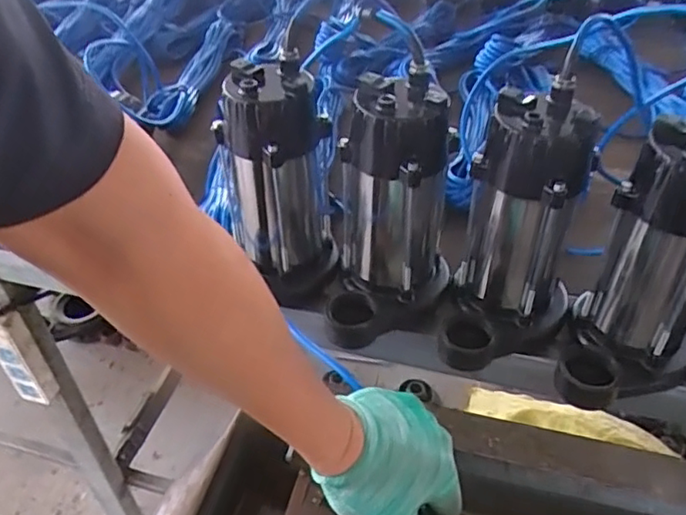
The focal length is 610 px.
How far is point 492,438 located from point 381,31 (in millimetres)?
641

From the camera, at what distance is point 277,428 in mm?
409

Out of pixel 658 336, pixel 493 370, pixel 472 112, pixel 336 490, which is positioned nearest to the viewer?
pixel 336 490

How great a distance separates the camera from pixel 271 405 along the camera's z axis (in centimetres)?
39.0

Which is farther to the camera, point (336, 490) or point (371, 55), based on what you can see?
point (371, 55)

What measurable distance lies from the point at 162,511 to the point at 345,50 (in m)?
0.817

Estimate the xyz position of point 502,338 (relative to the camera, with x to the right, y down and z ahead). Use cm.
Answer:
(15.6, 7.9, 59.7)

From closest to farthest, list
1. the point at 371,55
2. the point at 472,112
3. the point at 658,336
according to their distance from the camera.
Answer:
the point at 658,336 → the point at 472,112 → the point at 371,55

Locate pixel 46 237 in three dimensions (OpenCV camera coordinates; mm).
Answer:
(-142, -9, 291)

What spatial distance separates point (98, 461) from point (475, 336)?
2.663ft

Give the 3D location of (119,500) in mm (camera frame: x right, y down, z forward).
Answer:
(-435, 474, 1186)

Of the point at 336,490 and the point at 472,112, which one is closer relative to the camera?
the point at 336,490

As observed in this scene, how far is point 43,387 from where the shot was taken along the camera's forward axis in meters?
0.896

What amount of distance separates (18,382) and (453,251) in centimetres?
65.0

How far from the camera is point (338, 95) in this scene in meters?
0.951

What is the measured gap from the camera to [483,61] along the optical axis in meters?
0.981

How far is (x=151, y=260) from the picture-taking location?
0.302 meters

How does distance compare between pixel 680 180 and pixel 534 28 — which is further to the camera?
pixel 534 28

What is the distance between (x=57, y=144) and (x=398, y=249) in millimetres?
468

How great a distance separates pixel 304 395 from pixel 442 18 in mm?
880

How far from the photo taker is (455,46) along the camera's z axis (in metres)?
1.071

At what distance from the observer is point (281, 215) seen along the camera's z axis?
24.45 inches

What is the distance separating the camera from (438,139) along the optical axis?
512 millimetres
